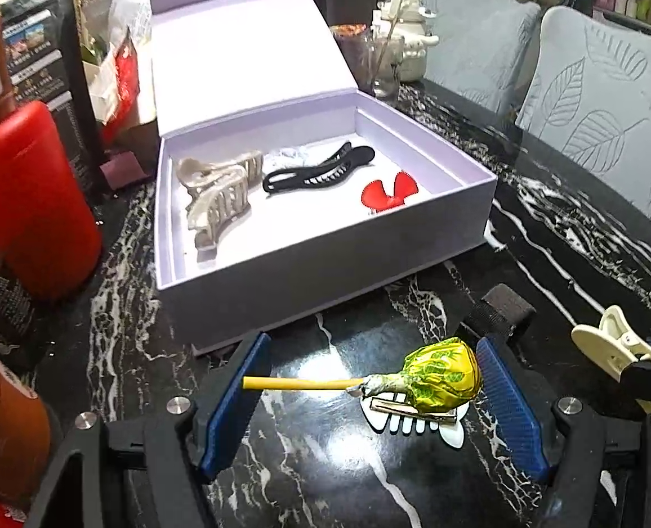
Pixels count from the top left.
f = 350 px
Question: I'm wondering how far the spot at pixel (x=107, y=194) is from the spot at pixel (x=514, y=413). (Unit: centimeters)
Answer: Looks like 43.7 cm.

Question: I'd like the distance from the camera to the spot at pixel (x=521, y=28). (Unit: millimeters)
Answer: Maybe 510 mm.

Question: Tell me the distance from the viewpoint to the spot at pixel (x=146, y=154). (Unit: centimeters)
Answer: It's about 34.3 cm away.

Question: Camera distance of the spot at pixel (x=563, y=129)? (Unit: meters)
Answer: The depth is 0.413 m.

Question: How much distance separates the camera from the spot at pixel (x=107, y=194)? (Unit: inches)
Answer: Somewhere near 13.9 in.

